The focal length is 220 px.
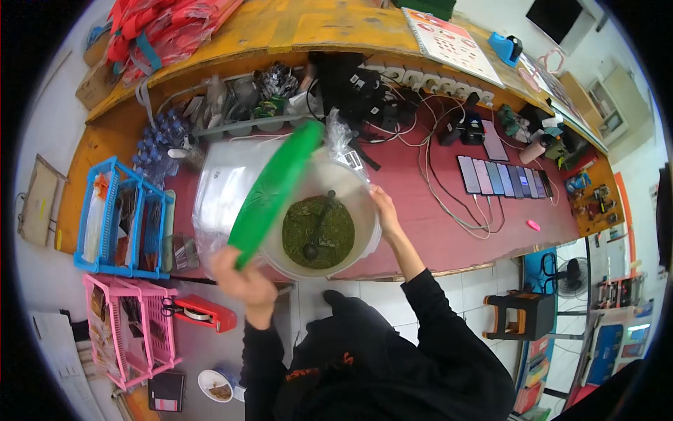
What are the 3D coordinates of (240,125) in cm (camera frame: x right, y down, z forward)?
(-36.3, -31.8, 64.1)

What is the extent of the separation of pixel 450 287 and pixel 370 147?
1.272m

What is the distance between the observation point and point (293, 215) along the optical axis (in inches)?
23.29

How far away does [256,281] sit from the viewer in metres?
0.236

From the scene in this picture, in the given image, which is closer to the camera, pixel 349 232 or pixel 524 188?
pixel 349 232

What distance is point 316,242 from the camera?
1.957 ft

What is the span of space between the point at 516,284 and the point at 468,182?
4.565ft

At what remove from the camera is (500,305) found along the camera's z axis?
4.172ft

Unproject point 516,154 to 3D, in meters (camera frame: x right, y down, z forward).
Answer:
(0.897, -0.323, 0.828)

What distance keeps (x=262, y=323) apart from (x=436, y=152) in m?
0.800

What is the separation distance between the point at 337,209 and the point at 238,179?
341 mm

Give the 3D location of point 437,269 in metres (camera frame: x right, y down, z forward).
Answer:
(0.294, 0.165, 0.624)

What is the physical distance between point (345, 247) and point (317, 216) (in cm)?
11.8

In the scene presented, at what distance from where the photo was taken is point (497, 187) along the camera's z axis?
748mm

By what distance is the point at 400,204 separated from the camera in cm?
67.0

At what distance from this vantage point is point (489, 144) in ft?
2.694

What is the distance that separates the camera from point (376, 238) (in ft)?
1.399

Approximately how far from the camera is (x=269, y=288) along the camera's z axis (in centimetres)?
25.5

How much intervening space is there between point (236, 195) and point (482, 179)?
92.2 cm
